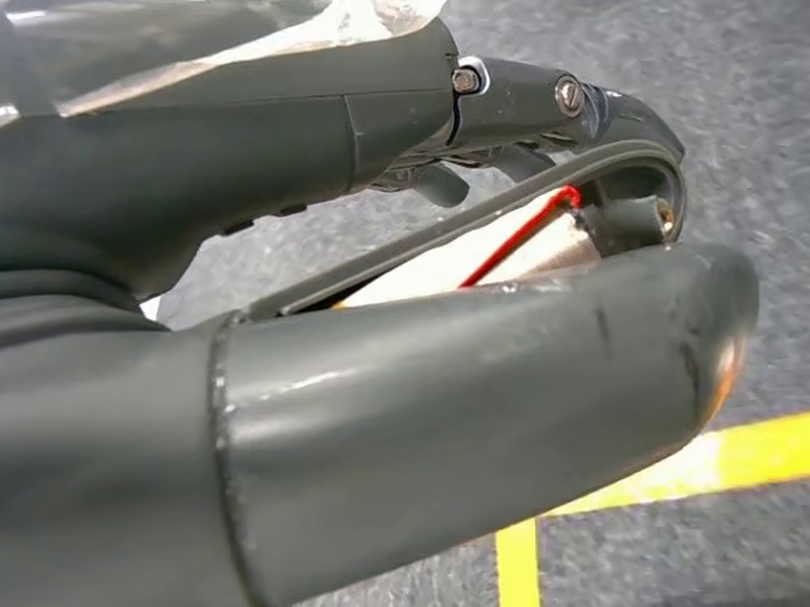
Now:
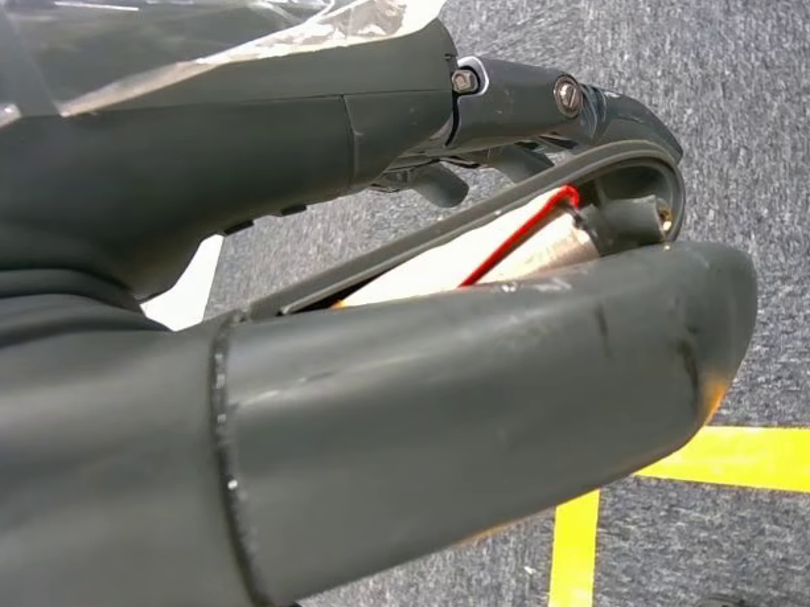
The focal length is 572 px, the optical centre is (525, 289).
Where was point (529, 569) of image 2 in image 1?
out of view
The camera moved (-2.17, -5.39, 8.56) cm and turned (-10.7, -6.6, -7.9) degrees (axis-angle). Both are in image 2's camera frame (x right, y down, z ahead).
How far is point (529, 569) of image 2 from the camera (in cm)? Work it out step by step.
Same point in image 1: out of view, so can't triangulate
Depth by eye ≈ 64.7 cm
